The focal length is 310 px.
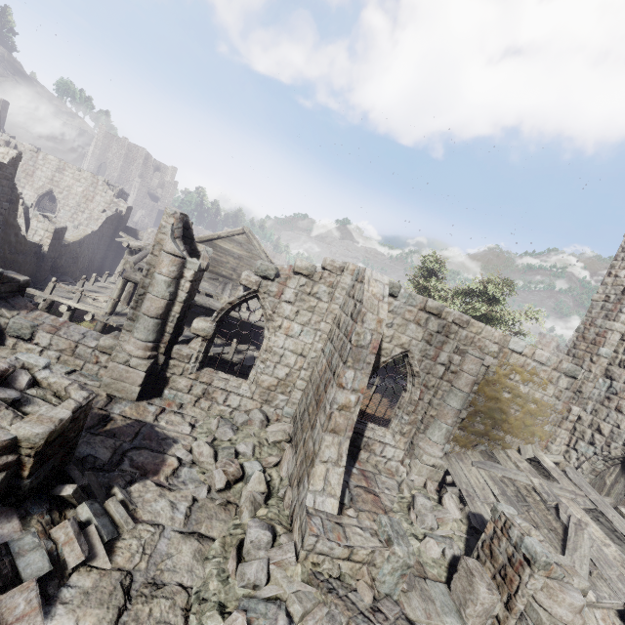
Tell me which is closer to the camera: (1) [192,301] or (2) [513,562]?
(2) [513,562]

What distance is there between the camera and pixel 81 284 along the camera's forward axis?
15828 mm

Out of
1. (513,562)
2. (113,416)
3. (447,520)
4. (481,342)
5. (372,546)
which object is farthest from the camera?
(481,342)

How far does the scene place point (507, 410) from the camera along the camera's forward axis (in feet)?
37.2

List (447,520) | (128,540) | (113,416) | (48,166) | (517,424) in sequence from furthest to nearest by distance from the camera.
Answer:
(48,166) → (517,424) → (447,520) → (113,416) → (128,540)

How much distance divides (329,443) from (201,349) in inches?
198

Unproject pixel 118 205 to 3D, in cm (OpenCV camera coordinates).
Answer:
(-1827, -1008, 2945)

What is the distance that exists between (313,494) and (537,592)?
454cm

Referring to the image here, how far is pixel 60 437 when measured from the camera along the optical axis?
4.86 meters

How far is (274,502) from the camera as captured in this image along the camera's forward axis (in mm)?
7074

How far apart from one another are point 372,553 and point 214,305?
40.0 feet

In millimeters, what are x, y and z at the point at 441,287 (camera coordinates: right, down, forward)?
(7984, -1536, 19281)

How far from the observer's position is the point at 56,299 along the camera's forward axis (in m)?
13.6

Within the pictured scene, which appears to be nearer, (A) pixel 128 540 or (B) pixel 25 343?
(A) pixel 128 540

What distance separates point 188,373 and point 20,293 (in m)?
5.59

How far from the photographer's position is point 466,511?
8.92 metres

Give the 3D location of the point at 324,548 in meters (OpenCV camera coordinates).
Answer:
(0.22, 4.16, 5.52)

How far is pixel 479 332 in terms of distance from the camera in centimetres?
1070

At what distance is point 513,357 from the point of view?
11.0m

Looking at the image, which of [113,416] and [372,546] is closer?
[372,546]

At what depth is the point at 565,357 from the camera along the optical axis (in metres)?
12.4

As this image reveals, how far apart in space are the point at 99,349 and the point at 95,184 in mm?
27505

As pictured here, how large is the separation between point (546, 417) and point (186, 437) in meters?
12.5
